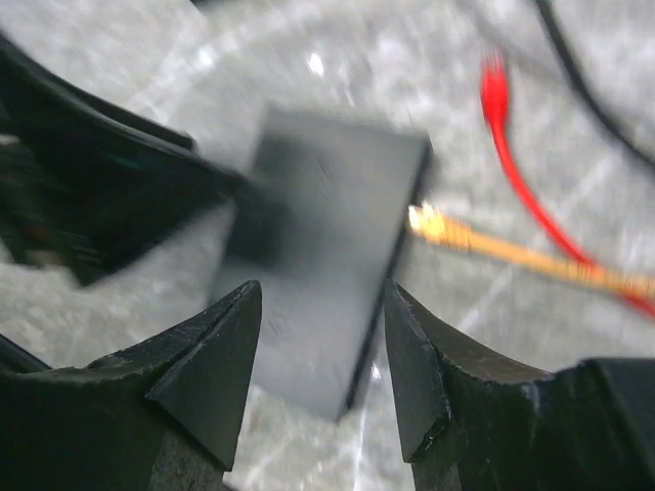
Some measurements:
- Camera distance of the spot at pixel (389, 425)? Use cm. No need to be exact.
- 22 cm
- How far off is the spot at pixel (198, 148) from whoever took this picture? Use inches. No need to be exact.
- 11 in
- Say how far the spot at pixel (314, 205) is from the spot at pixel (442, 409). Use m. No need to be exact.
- 0.17 m
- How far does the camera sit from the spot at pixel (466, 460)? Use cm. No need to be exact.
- 6 cm
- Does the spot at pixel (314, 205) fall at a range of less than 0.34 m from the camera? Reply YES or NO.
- YES
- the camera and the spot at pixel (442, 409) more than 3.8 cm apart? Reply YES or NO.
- YES
